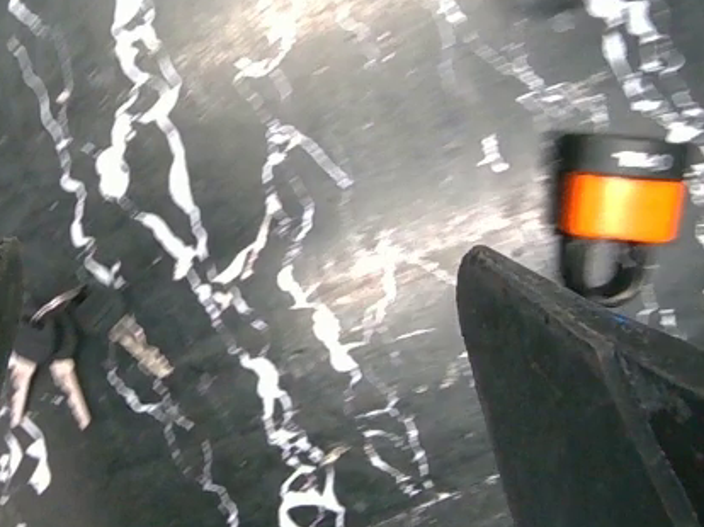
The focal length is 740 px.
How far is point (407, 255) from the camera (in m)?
0.31
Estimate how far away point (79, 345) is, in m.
0.31
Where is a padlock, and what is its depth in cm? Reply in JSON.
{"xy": [619, 172], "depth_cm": 28.8}
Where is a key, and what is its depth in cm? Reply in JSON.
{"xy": [63, 361], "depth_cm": 30.8}
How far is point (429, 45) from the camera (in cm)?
30.8
